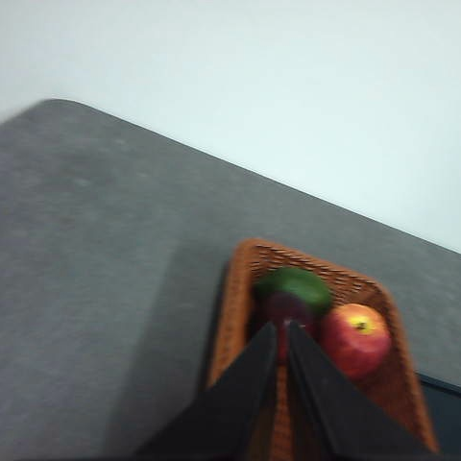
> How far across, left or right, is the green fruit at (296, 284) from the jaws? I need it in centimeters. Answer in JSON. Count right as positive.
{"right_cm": 1.4}
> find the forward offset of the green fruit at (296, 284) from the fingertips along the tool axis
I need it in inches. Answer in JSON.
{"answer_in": 11.6}
